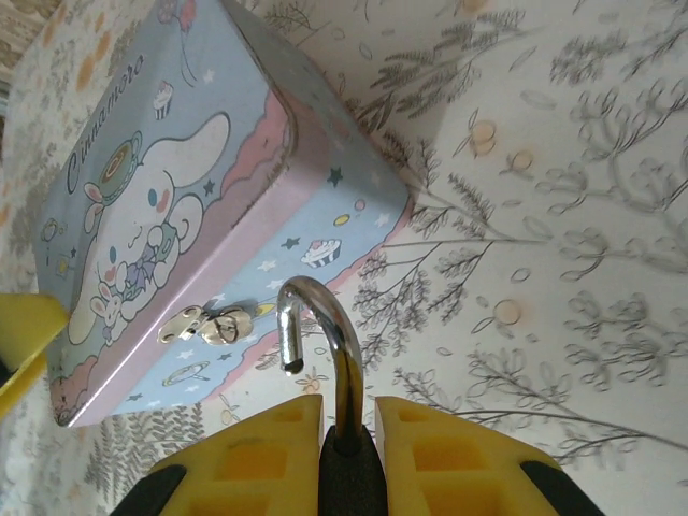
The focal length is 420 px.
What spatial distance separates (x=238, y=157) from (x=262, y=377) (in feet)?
0.42

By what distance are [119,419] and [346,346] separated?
28.3cm

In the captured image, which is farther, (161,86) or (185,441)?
(185,441)

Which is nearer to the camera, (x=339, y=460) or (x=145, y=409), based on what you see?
(x=339, y=460)

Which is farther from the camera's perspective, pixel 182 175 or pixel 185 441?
pixel 185 441

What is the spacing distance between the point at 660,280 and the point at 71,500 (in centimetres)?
40.4

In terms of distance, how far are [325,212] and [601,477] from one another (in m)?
0.12

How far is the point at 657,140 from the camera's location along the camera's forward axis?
0.13 meters

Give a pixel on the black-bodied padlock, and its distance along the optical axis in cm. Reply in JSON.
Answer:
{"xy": [349, 477], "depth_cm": 7.5}

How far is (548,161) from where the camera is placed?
146mm

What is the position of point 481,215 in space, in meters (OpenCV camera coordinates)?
(0.051, -0.016, 0.158)

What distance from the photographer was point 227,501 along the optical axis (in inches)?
2.31

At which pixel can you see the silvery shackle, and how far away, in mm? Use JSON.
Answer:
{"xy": [342, 356], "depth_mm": 82}

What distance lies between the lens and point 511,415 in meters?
0.14

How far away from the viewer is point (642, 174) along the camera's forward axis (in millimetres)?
129

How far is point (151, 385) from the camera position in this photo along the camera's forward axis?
0.18 m

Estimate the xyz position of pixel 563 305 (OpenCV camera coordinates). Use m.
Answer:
(0.071, 0.016, 0.137)

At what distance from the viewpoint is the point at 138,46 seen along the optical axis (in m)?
0.18

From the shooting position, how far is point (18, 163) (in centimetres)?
54.0
